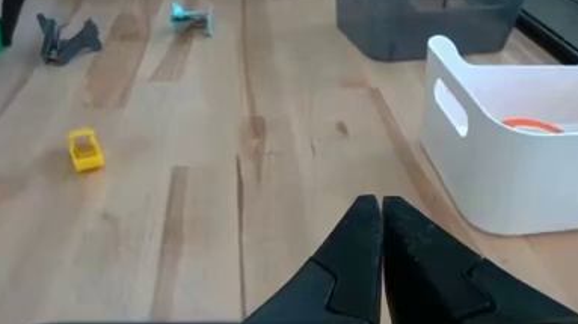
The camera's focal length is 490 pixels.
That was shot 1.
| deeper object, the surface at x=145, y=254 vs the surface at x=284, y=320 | surface at x=145, y=254 |
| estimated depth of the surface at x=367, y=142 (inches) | 15.0 |
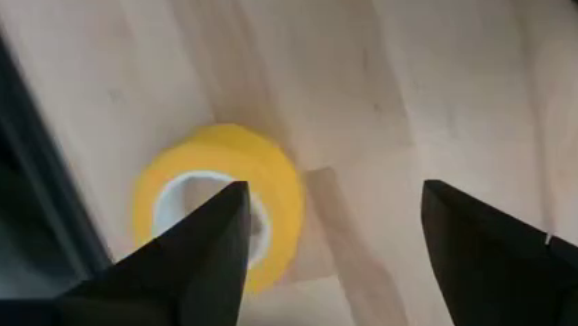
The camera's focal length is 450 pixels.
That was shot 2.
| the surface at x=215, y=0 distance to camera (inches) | 5.9 |
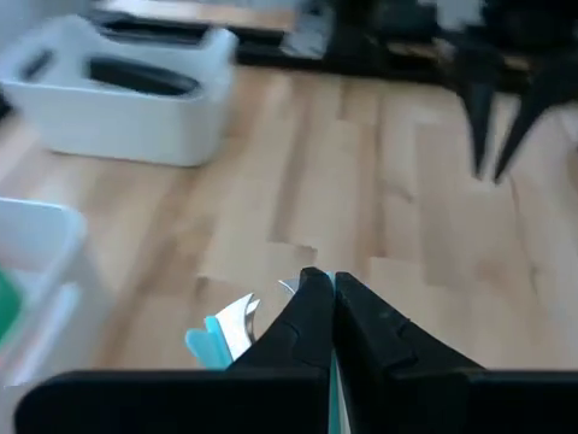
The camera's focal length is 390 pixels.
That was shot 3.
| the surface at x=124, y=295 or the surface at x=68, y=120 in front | surface at x=124, y=295 |
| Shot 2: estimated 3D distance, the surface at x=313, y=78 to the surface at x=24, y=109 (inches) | 4.6 |
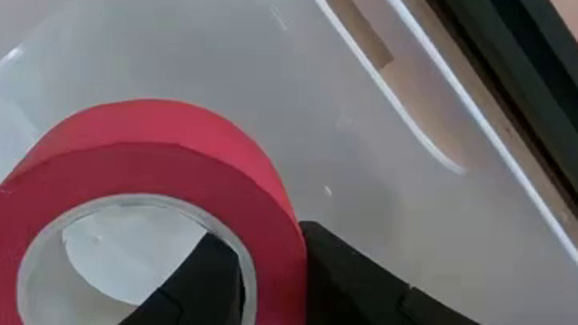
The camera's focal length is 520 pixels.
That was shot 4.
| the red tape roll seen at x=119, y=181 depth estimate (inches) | 3.3 |
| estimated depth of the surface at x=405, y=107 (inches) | 6.3 |
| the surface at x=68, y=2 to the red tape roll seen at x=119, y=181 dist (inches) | 3.2 |
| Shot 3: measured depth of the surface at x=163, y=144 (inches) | 14.5 |
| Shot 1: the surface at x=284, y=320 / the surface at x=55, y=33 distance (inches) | 19.5 |
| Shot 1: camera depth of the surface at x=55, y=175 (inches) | 13.3 |
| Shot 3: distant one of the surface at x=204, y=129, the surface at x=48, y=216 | surface at x=204, y=129 |
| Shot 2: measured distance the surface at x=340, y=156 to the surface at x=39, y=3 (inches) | 4.9 |
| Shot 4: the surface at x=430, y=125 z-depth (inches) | 6.4 |
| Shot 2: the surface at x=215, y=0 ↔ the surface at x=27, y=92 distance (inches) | 3.4 |
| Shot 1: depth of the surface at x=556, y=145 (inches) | 9.8 |
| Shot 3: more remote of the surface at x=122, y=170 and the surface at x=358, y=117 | surface at x=358, y=117 |
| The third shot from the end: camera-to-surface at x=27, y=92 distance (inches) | 7.0 |
